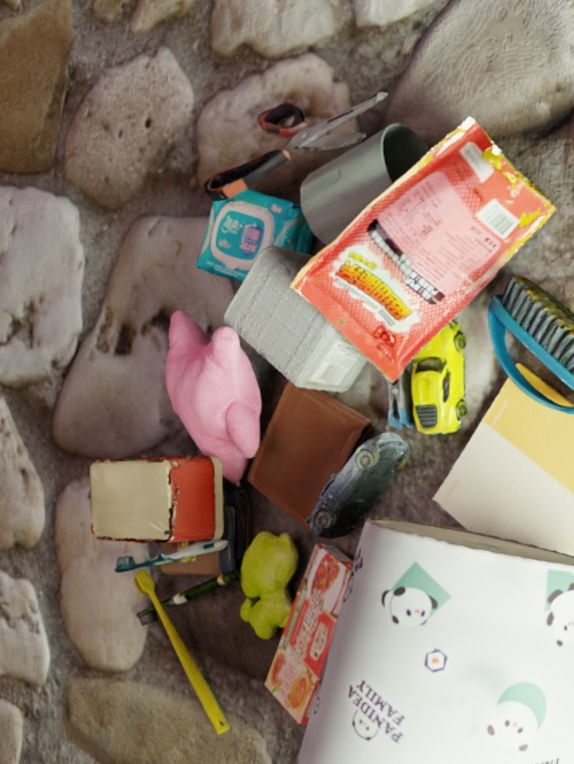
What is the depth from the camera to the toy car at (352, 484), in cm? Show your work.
Opposite edges: (398, 434), (315, 537)
True span across the line of sight ≈ 12.0 cm
Apparent span = √((398 − 315)² + (537 − 434)²) = 132 px
Focal length ≈ 1230 px
Distance = focal length × true span / apparent span = 1230 × 12.0 / 132 = 111.8 cm
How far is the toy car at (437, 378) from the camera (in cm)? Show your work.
Opposite edges: (447, 324), (447, 434)
True span across the line of sight ≈ 9.7 cm
Apparent span = 434 − 324 = 110 px
Distance = focal length × true span / apparent span = 1230 × 9.7 / 110 = 108.5 cm
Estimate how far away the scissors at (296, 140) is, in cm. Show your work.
Opposite edges: (217, 174), (382, 101)
True span across the line of sight ≈ 17.2 cm
Apparent span = √((382 − 217)² + (174 − 101)²) = 180 px
Distance = focal length × true span / apparent span = 1230 × 17.2 / 180 = 117.5 cm
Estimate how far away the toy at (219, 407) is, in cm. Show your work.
Opposite edges: (180, 310), (238, 482)
True span across the line of sight ≈ 18.1 cm
Apparent span = √((238 − 180)² + (482 − 310)²) = 182 px
Distance = focal length × true span / apparent span = 1230 × 18.1 / 182 = 122.3 cm
